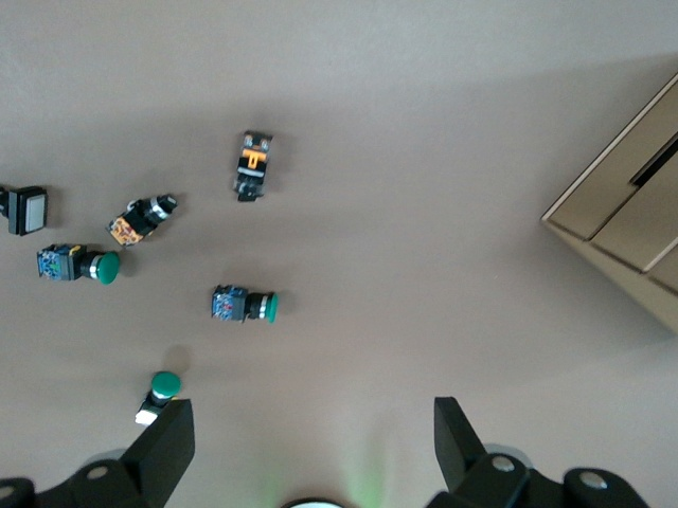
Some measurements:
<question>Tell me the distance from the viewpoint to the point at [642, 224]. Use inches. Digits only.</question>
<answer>15.2</answer>
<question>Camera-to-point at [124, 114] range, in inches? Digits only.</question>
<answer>17.2</answer>
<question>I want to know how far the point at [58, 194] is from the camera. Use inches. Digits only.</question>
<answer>18.3</answer>
